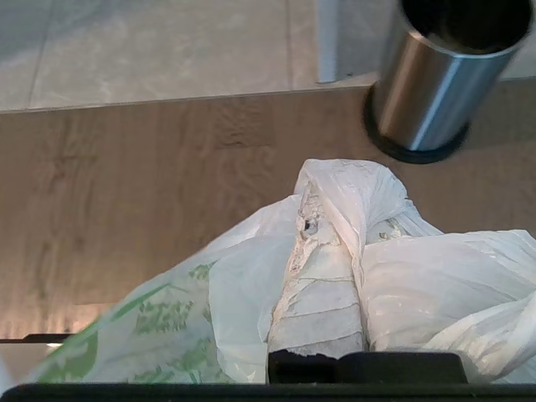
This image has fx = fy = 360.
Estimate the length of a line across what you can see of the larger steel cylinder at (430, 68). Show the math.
True span ≈ 17.3 cm
Opposite edges: (383, 54), (490, 87)
Apparent span = √((490 − 383)² + (87 − 54)²) = 112 px
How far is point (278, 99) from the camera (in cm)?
80.8
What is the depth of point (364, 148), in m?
0.764
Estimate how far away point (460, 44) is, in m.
0.631
